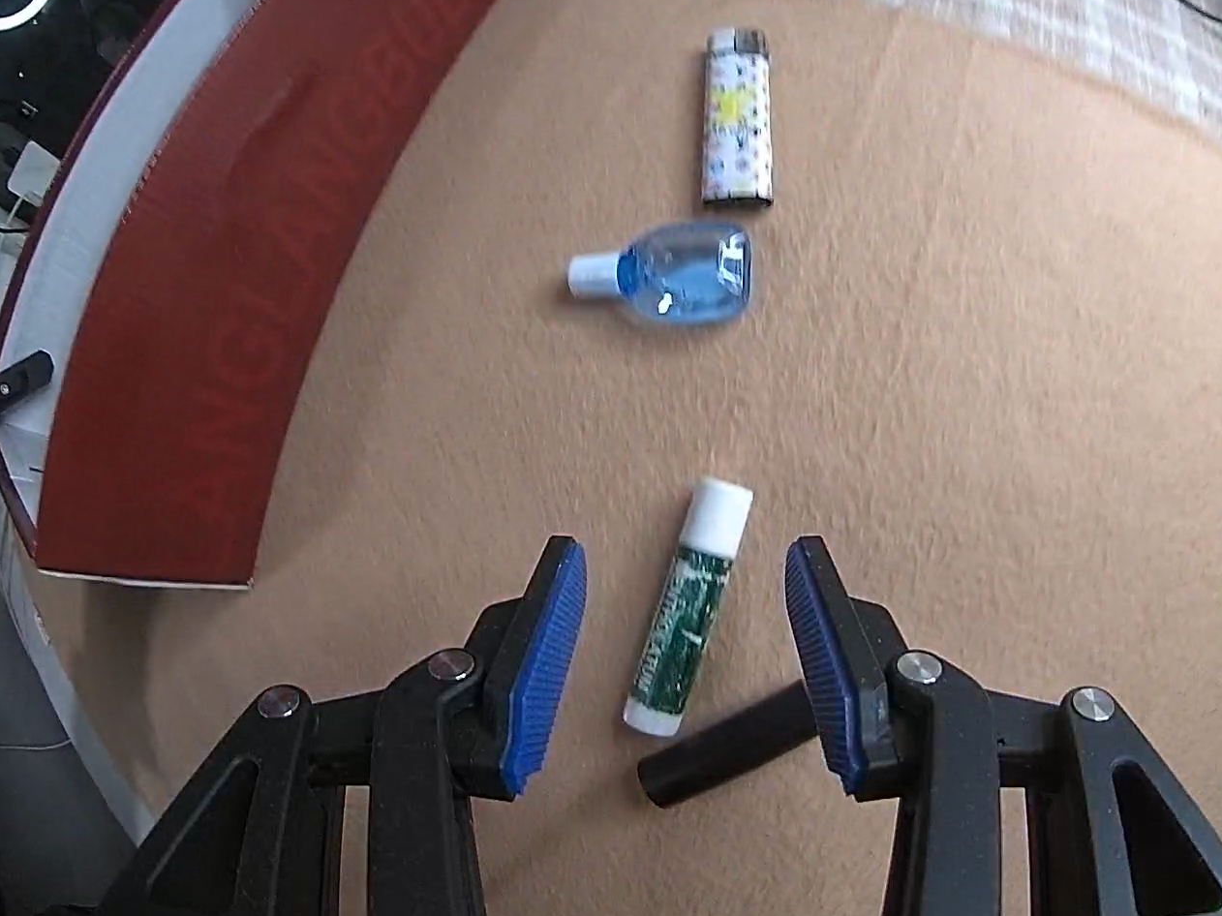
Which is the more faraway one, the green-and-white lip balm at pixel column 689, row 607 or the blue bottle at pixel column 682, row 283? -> Farther: the blue bottle
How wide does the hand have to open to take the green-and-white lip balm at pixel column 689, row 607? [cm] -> Somewhere near 1.6cm.
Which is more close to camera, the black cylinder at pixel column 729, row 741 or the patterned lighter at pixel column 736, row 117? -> The black cylinder is nearer.
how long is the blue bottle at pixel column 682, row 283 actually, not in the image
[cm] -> I'd put the blue bottle at pixel column 682, row 283 at 5.7cm.
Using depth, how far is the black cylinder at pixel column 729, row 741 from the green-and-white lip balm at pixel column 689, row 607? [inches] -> The distance is about 1.5in.
